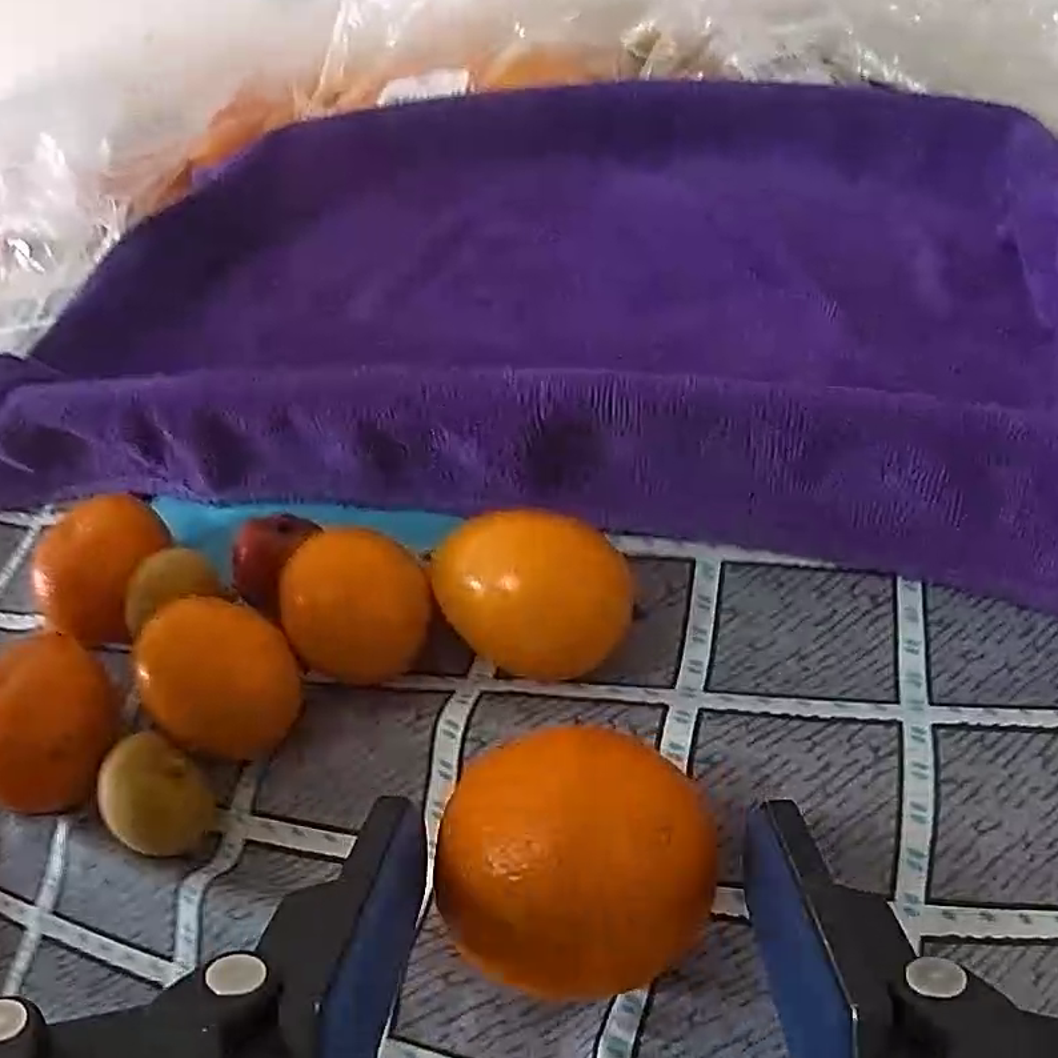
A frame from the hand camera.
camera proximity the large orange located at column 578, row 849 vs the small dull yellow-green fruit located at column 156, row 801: The large orange
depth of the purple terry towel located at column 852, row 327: 20.3cm
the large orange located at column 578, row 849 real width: 3.8cm
